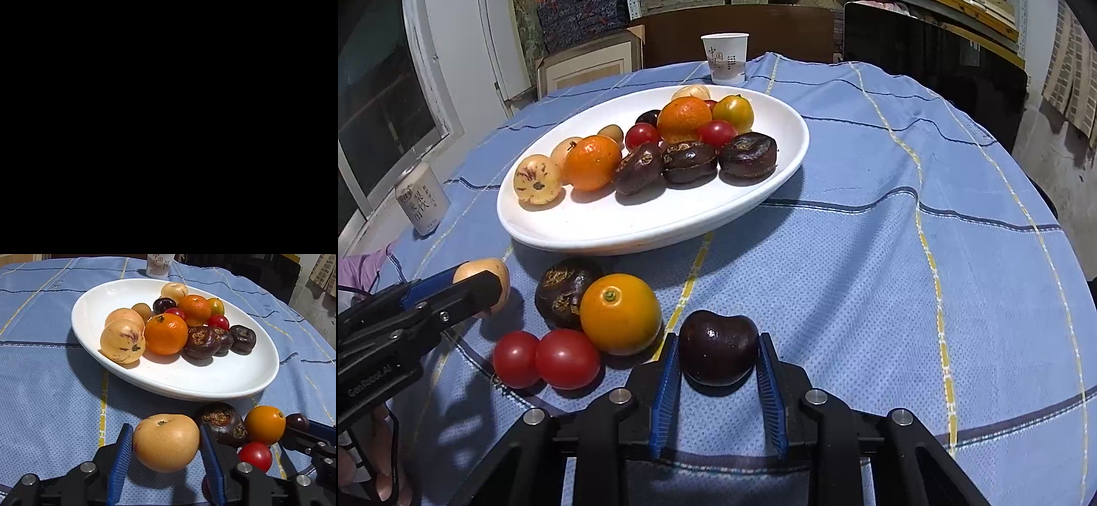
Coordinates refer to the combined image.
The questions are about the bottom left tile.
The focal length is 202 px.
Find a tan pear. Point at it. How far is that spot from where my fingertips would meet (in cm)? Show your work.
Where the fingertips would meet: at (164, 432), depth ≈ 13.1 cm
Tan pear: at (166, 442), depth ≈ 10.3 cm
Forward = object depth − fingertip depth = 10.3 − 13.1 = -2.8 cm
Right of the fingertips ≈ 0.1 cm
Down from the fingertips ≈ -0.2 cm
Distance = √(forward² + right² + down²) = √((-2.8)² + 0.1² + (-0.2)²) = 2.8 cm
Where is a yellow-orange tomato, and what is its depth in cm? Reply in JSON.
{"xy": [265, 424], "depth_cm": 14.7}
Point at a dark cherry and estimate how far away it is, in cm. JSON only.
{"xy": [298, 422], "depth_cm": 16.1}
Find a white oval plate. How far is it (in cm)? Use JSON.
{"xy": [201, 383], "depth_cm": 19.6}
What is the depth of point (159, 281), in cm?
31.4
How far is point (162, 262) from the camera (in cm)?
40.8
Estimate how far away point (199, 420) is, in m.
0.155
